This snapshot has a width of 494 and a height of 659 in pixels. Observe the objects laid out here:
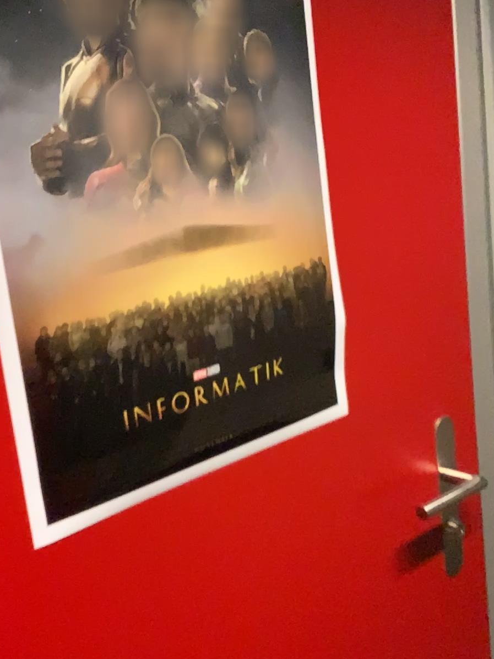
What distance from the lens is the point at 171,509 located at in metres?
0.91

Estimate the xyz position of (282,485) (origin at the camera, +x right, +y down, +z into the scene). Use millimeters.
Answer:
(40, 179, 1017)

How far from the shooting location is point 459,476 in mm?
1195

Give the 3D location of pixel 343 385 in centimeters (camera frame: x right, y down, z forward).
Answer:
(12, 7, 107)

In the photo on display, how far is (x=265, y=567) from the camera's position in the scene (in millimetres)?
1013

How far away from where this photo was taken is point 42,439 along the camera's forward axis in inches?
30.9

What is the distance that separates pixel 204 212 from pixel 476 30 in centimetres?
54

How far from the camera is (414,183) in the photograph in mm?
1132

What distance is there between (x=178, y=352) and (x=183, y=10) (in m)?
0.33

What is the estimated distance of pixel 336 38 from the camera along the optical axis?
1021mm

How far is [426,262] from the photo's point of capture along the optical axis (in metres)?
1.16

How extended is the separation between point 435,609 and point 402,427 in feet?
0.99

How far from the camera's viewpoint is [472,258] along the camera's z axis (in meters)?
1.21

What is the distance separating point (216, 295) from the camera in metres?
0.91

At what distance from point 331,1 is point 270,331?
380 mm

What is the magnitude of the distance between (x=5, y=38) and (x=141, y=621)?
57 centimetres

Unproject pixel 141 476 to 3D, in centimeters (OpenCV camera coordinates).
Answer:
(-10, 14, 86)
